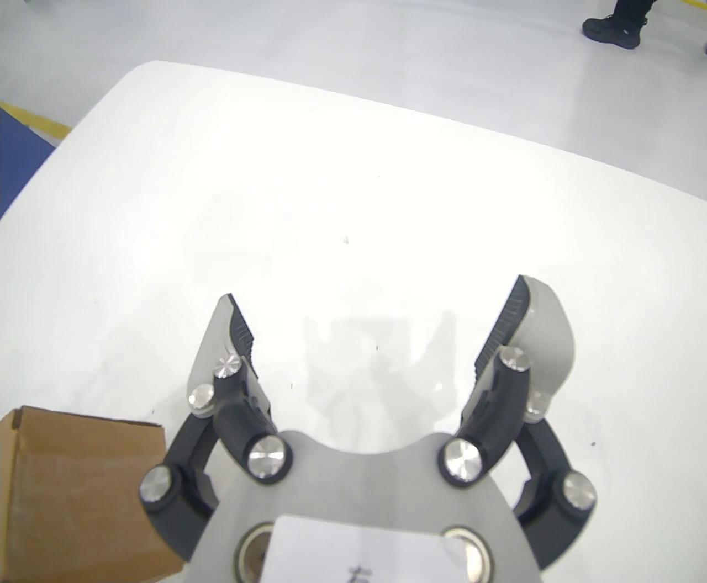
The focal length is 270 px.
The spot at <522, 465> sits 18.6 centimeters from the camera.
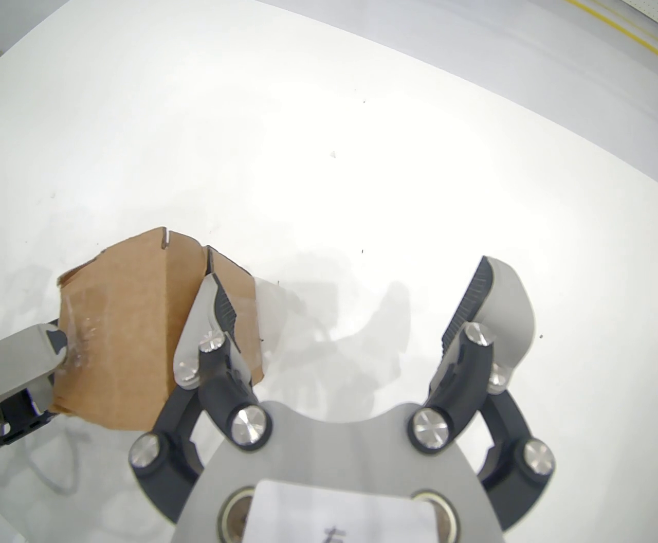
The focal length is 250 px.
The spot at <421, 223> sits 23.7 centimeters from the camera.
